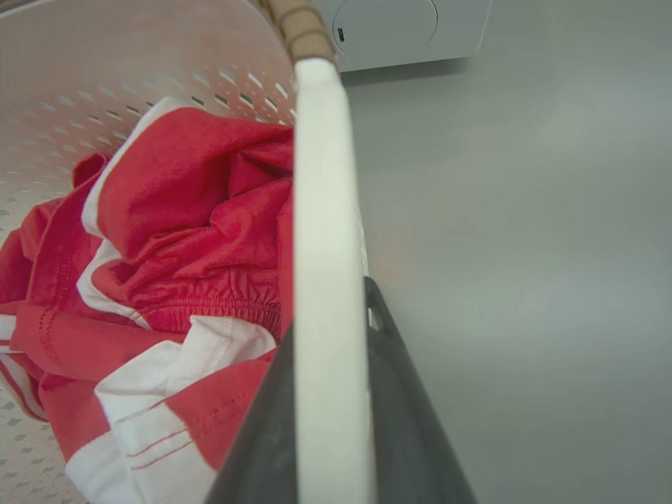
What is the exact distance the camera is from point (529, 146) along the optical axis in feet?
0.872

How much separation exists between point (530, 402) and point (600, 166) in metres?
0.193

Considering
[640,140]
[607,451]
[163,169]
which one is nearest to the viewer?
[163,169]

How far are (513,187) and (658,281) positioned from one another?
0.123 m

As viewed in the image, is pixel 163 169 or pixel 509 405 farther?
pixel 509 405

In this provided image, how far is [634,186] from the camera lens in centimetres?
26.3

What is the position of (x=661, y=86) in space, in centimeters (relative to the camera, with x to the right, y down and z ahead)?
(30.1, -15.5, 30.4)

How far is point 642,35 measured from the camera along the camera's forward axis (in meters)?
0.322

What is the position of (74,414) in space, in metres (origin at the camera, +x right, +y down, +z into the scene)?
(-0.119, 0.074, 0.154)

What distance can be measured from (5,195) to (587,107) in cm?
42.1

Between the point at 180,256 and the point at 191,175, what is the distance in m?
0.035

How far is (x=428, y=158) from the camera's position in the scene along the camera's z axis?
25.6 cm

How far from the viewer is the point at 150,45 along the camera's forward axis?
155mm

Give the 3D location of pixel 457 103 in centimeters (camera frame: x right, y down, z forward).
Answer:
(9.1, -11.1, 26.2)

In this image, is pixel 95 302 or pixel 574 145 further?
pixel 574 145

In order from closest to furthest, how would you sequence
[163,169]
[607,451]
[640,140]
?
1. [163,169]
2. [607,451]
3. [640,140]

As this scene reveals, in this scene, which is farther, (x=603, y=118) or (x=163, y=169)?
(x=603, y=118)

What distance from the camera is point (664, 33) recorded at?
1.041ft

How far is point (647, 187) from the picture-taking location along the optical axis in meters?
0.264

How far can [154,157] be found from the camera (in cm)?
14.9

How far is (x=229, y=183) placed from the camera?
0.170 meters

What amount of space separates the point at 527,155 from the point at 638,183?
0.097 m
